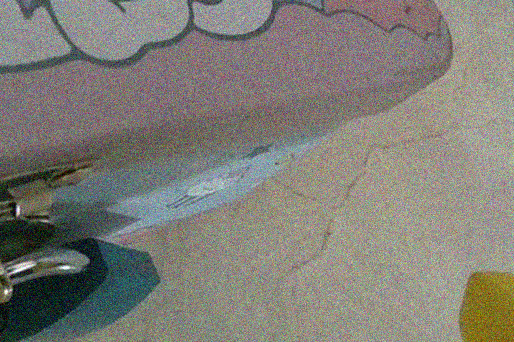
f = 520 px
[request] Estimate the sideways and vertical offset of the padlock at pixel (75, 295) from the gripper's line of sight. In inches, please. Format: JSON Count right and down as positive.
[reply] {"right_in": -0.9, "down_in": -0.5}
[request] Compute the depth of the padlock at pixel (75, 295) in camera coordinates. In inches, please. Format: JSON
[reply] {"value_in": 3.1}
